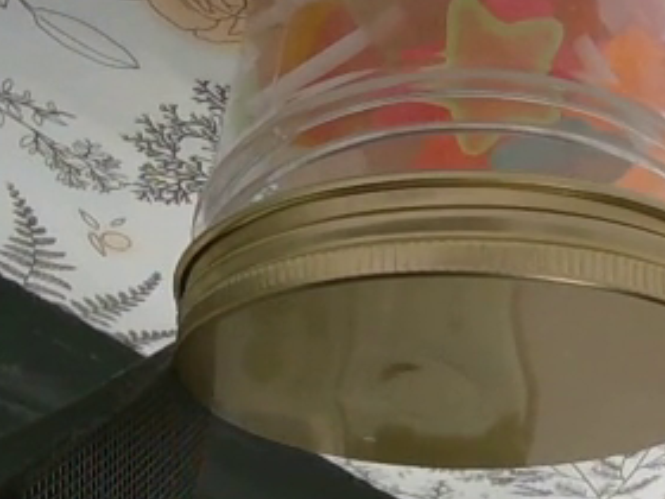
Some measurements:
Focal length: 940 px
The point at [663, 5] lies at roughly 13.6 cm from the camera.
In this image, the depth of the point at [288, 174] is roughly 11.4 cm.
The point at [483, 48] appears at a camera distance of 11.5 cm.
Seen from the camera, of the point at [528, 81] and the point at [141, 174] the further one is the point at [141, 174].
Along the camera's viewing axis, the point at [454, 67] is 11.3 cm out.
The image puts the point at [153, 134] at a depth of 20.5 cm.
The point at [288, 174] and the point at [663, 5] sit about 6.6 cm from each other.
